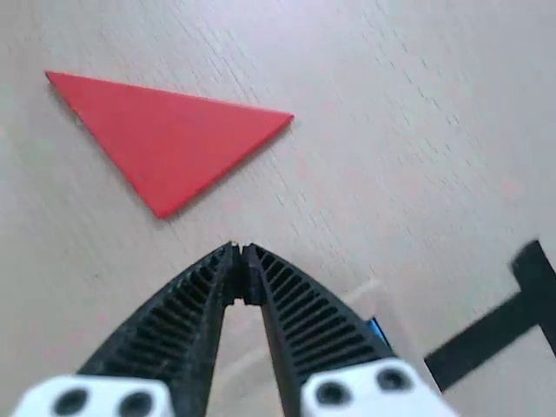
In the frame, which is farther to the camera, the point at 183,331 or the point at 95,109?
the point at 95,109

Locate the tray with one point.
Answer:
(352, 300)

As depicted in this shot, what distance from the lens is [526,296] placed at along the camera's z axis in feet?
0.607

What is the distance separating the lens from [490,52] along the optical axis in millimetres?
183

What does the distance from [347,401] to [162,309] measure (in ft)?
0.158

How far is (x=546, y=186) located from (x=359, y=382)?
0.164 m

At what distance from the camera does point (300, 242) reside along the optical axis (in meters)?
0.170

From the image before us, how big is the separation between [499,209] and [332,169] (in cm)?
8.1

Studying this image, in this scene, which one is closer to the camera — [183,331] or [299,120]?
[183,331]

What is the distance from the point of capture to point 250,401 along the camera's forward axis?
16.7 centimetres

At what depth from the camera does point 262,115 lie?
16.9 centimetres

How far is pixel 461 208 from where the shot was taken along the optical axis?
18.1cm

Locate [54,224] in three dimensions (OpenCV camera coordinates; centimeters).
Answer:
(-8.7, 0.8, 15.7)

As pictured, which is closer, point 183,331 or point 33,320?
point 183,331

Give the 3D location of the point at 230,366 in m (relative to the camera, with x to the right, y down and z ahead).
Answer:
(-0.018, 0.068, 0.166)

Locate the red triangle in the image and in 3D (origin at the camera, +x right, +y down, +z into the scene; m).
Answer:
[169, 143], at (-0.043, -0.025, 0.164)

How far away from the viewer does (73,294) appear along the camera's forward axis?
0.158 meters

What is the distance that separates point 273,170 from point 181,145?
0.040 meters

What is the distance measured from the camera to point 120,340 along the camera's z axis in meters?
0.087
